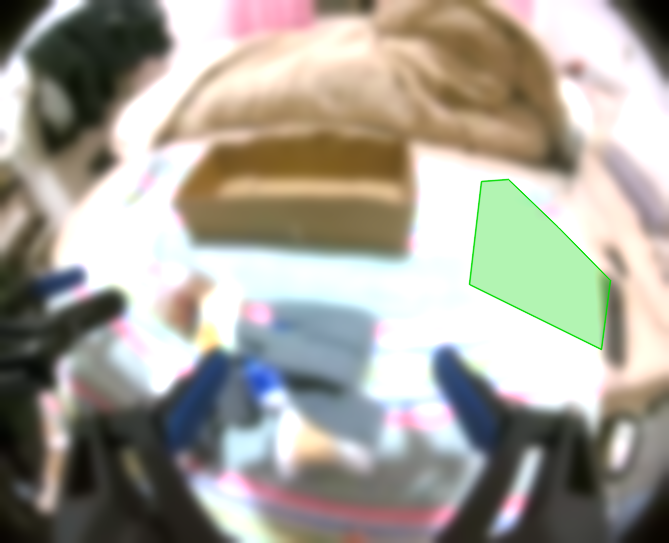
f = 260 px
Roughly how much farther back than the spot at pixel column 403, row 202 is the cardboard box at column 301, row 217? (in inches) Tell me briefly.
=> About 1.3 inches further away.
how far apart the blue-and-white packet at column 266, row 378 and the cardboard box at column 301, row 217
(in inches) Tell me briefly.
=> roughly 5.7 inches
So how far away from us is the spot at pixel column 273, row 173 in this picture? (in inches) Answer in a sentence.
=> The spot at pixel column 273, row 173 sits about 12.9 inches away.
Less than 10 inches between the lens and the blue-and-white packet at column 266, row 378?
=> yes
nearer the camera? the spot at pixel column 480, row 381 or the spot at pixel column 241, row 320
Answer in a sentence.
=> The spot at pixel column 480, row 381 is nearer the lens.
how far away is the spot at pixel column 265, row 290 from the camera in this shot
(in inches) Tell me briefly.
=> 9.6 inches or so.
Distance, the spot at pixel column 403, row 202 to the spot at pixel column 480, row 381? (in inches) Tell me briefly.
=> Approximately 6.2 inches.
